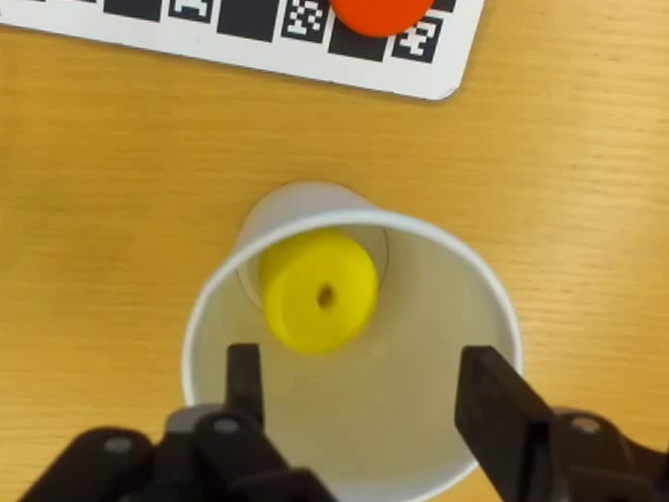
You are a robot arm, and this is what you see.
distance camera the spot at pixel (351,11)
244 mm.

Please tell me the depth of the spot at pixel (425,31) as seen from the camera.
259 mm.

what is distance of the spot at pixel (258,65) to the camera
256 mm.

